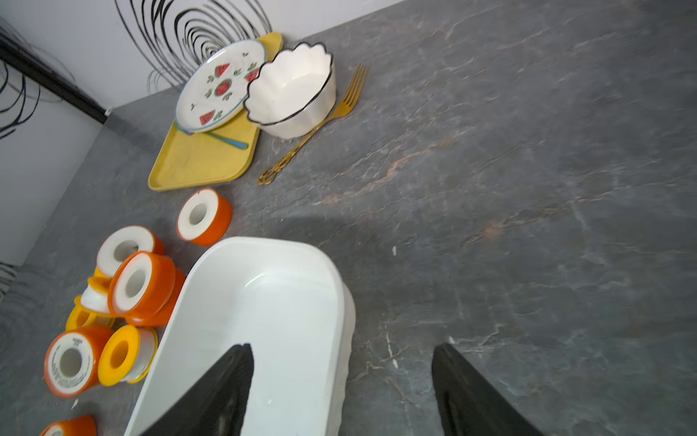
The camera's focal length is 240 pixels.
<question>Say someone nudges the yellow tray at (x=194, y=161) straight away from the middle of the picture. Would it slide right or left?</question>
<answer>Left.</answer>
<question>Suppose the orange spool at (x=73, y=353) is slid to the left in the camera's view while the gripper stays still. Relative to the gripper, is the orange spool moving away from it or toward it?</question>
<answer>Away from it.</answer>
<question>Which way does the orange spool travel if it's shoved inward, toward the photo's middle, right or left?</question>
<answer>Right.</answer>
